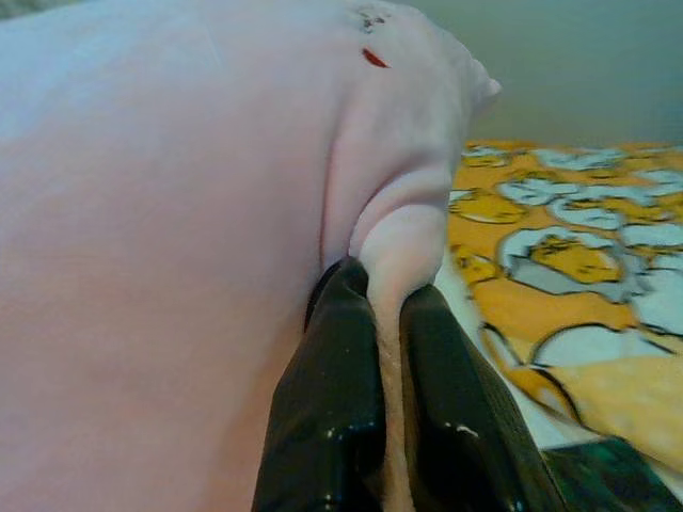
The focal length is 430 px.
* **depth of the spot at pixel 292,152 (centimeters):** 10.7
* **z offset the spot at pixel 529,394 from the spot at pixel 113,233 (centimeters):** 27.6
* **front-most of the spot at pixel 442,361, the spot at pixel 406,60:** spot at pixel 442,361
